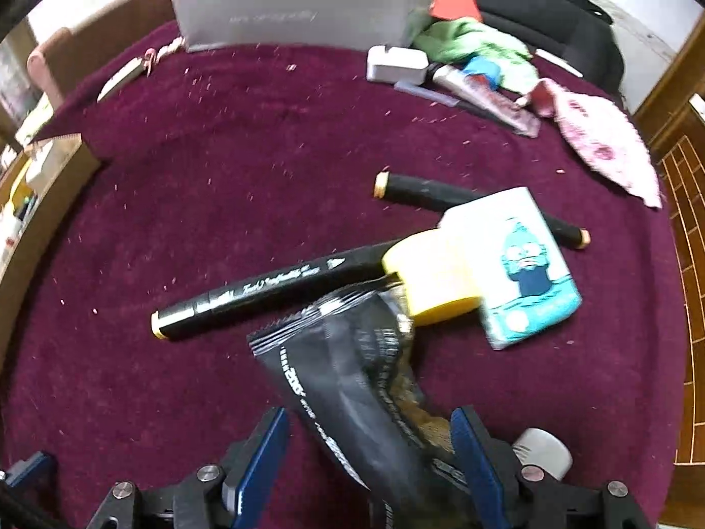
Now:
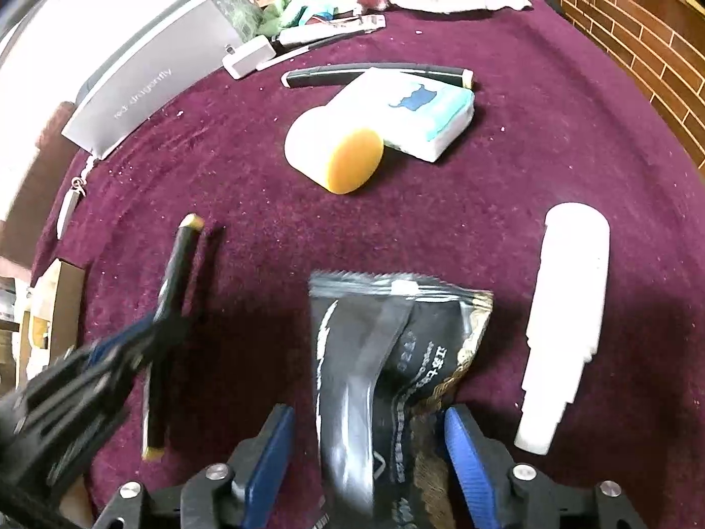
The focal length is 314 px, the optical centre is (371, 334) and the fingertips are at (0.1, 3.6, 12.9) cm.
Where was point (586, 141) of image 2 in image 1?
[617, 388]
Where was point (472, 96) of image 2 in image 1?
[574, 307]
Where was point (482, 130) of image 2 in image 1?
[555, 334]
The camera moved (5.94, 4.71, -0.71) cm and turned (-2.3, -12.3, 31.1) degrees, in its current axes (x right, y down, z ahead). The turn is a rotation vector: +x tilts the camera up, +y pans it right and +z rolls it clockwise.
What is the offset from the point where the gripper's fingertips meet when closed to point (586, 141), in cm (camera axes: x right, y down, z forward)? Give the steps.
Same point in image 1: (617, 388)
Lens distortion: too large to triangulate
Estimated depth ≈ 13.0 cm
Right of the camera ≈ 13.0 cm
Down from the camera ≈ -11.7 cm
From the fingertips = (right, down, depth) − fingertips = (13.0, -11.7, 13.0) − (0.1, 3.6, 12.9) = (12.9, -15.3, 0.1) cm
Between the fingers? no
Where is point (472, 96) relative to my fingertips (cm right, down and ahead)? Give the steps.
Same point in image 1: (574, 307)
Lens distortion: noticeable, but triangulation still works here
Without the rotation = (574, 307) rotated by (2.3, 12.3, -31.1) degrees = (628, 148)
Disparity in x = 628 − 472 = 156 px
Pixels from centre = 628 − 371 = 257 px
Depth = (focal length × move right − pixels from centre × move ahead) ÷ disparity = (314 × 5.94 − 257 × (-0.71)) ÷ 156 = (1865.16 − (-182.47)) ÷ 156 = 2047.63 ÷ 156 = 13.1 cm
Right of the camera ≈ 5.6 cm
Down from the camera ≈ -13.3 cm
From the fingertips = (right, down, depth) − fingertips = (5.6, -13.3, 13.1) − (0.1, 3.6, 12.9) = (5.5, -16.9, 0.2) cm
Between the fingers? no
